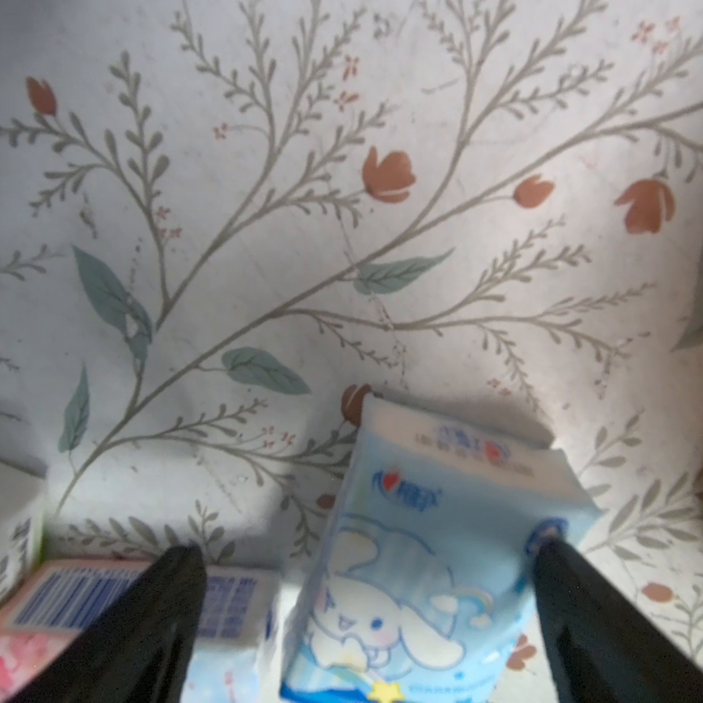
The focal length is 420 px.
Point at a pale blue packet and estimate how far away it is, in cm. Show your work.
Pixel: (414, 610)
Edges: (323, 542), (531, 612)
Apparent span = √((531 − 323)² + (612 − 542)²) = 219 px
True span ≈ 4.9 cm
Distance from the camera = focal length × true span ÷ apparent span = 420 × 4.9 ÷ 219 = 9.4 cm
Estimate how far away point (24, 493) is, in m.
0.115
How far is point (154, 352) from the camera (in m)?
0.108
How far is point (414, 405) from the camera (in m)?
0.108
